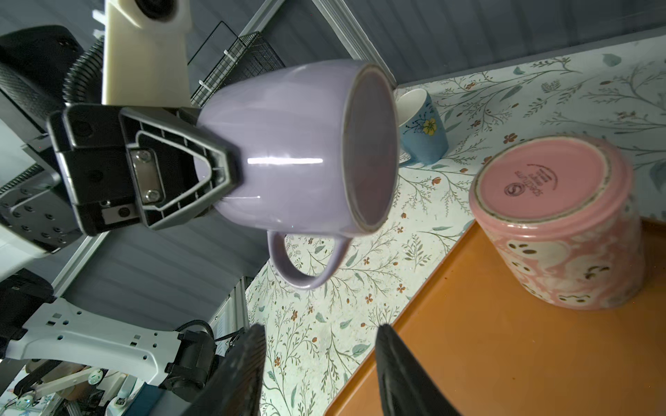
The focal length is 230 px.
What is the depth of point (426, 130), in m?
0.361
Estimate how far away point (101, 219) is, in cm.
13.5
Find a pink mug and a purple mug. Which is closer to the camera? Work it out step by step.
Pink mug: pixel (562, 223), depth ≈ 14.0 cm
Purple mug: pixel (295, 144), depth ≈ 9.1 cm
Comparison: 9.1 < 14.0
Closer to the camera: purple mug
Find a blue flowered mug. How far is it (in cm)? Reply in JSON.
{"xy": [421, 122], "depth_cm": 35.4}
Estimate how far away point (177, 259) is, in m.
0.670
